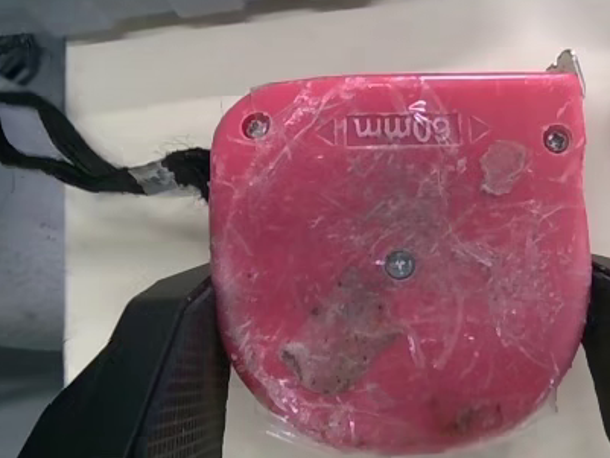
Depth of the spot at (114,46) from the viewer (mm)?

123 mm.

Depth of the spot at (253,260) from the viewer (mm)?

89 mm.

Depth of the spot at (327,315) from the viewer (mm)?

87 mm.

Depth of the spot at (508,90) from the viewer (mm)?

87 mm.

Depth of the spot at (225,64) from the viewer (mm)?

120 mm.

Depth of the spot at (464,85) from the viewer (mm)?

88 mm.

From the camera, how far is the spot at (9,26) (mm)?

113 mm.

